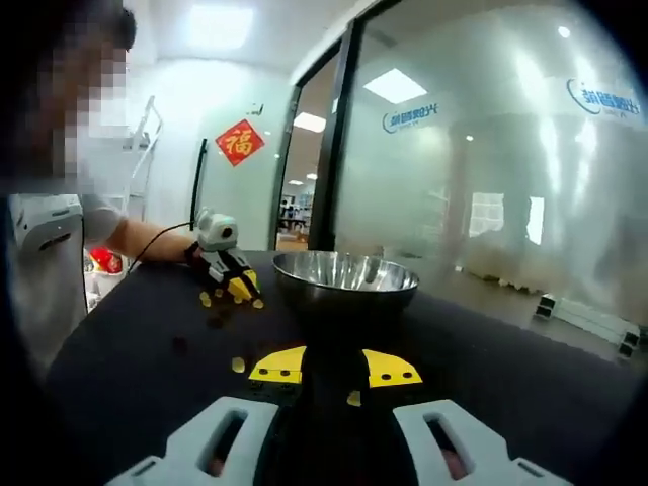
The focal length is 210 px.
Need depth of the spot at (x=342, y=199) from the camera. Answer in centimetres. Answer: Approx. 92.4 centimetres
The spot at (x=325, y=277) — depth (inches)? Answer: Approx. 13.2 inches
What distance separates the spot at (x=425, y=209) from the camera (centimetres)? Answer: Approx. 56.3 centimetres
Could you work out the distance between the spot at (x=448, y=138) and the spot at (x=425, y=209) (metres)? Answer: Approx. 0.221 metres
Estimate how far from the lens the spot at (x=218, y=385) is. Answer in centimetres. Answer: Approx. 13.8 centimetres
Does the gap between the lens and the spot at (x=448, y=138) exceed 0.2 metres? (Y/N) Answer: Y
